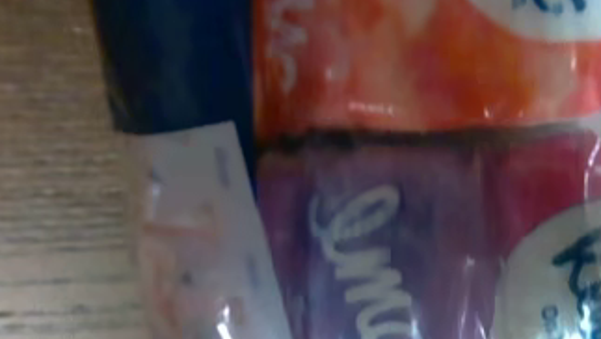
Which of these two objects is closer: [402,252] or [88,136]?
[402,252]

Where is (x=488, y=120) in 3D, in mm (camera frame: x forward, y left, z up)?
(67, -21, 6)

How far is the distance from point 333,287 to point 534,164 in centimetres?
2.8

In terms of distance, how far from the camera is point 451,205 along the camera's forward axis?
0.069m

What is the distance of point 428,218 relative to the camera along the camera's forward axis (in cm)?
7.0

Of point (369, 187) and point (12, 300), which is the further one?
point (12, 300)

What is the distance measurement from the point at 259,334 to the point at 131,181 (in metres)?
0.023

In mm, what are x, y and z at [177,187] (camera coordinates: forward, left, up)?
(70, 13, -2)

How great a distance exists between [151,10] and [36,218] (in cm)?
8.7

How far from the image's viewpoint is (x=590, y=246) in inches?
2.74

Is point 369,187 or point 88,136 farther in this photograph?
point 88,136

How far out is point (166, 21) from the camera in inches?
2.59

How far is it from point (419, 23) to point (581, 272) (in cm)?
3.6

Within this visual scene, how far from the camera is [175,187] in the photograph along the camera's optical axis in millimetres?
70

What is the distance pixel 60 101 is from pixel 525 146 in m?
0.097

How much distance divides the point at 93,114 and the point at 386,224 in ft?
0.267

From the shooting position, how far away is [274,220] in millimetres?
70

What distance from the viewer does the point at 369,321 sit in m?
0.073

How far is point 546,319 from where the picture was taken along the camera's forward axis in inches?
2.81

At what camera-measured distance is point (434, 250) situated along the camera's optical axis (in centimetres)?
7.1

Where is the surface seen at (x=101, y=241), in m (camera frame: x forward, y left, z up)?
(0.139, 0.043, -0.016)
